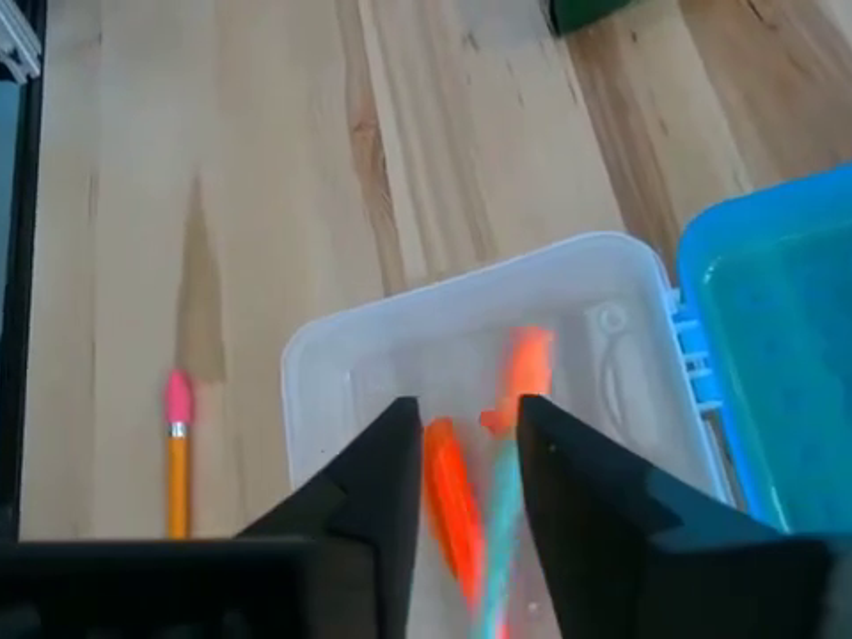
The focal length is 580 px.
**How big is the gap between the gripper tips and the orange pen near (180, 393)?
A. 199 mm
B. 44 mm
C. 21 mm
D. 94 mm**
A. 199 mm

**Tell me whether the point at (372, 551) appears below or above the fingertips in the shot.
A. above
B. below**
B. below

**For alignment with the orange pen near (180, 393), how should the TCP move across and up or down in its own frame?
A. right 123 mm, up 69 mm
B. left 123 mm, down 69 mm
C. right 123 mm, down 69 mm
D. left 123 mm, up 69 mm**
B. left 123 mm, down 69 mm

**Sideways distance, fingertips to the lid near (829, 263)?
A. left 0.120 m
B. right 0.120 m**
B. right 0.120 m

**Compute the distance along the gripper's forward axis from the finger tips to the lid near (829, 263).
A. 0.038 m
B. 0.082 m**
B. 0.082 m

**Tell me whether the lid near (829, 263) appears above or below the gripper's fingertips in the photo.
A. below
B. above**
B. above

